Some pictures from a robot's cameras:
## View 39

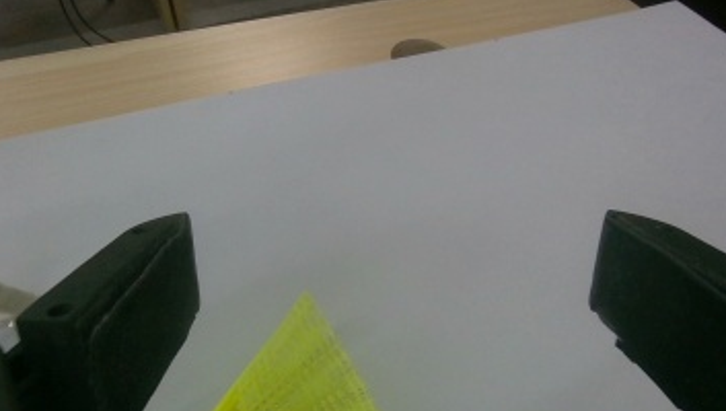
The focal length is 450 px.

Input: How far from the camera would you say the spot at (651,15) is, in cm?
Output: 38.0 centimetres
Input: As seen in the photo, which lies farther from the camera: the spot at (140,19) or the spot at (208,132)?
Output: the spot at (140,19)
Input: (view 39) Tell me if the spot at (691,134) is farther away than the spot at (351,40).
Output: nope
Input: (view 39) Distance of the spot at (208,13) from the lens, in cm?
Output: 133.4 centimetres
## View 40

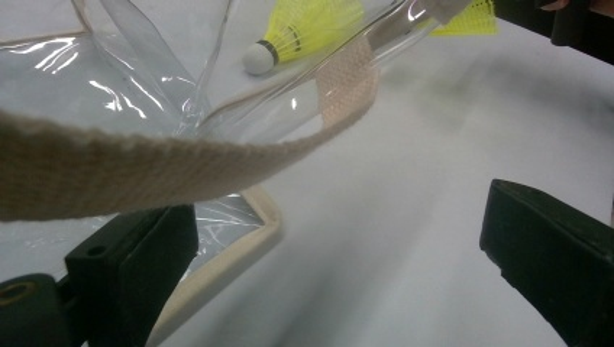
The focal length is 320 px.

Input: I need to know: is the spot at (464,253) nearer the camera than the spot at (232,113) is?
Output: nope
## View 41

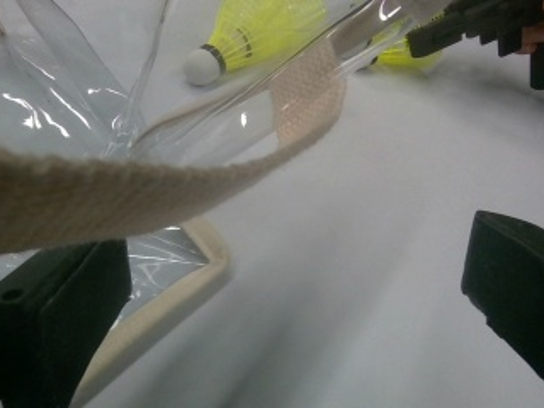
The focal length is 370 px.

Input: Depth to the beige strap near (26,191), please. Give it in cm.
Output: 3.4 centimetres
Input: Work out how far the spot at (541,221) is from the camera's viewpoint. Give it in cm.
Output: 24.1 centimetres
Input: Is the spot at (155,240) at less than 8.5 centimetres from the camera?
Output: nope
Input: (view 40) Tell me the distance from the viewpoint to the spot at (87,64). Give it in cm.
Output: 23.3 centimetres
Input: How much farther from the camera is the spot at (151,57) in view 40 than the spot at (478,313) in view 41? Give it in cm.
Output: 7.3 centimetres
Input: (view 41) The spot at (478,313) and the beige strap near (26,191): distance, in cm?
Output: 20.1 centimetres
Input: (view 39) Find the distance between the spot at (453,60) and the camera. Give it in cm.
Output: 31.1 centimetres
